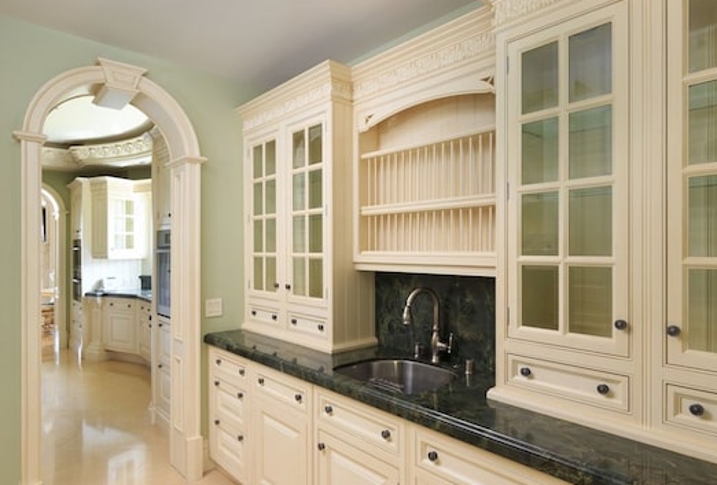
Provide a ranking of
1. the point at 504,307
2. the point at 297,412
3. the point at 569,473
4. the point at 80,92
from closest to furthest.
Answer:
the point at 569,473, the point at 504,307, the point at 297,412, the point at 80,92

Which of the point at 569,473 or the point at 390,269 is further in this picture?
the point at 390,269

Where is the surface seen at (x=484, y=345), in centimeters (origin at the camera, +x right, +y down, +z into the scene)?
(60, 49, 220)

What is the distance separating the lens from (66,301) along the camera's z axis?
22.3 ft

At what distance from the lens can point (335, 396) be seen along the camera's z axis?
2.00m

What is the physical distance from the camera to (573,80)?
1501 mm

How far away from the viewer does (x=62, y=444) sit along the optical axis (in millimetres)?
3389

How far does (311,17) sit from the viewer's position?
2.38 metres

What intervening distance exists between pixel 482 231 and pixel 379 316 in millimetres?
856

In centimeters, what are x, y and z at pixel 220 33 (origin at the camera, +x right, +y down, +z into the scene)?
(-80, -120, 254)

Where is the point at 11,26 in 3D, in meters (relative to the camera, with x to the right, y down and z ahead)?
(-1.86, -1.15, 2.32)

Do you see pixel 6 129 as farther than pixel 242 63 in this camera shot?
No

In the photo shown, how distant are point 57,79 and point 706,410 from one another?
318cm

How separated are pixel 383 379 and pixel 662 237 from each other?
1.50 m

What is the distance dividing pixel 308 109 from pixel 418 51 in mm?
742

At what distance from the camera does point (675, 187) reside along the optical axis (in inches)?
50.6

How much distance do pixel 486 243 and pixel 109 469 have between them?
9.47 feet

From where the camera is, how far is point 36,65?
2399 mm

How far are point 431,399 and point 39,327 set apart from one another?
2.14 metres

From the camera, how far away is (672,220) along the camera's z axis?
1.29m

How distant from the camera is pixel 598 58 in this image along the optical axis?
145 cm

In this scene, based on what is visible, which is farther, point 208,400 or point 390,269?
point 208,400

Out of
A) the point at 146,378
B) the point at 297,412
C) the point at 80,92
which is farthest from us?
the point at 146,378
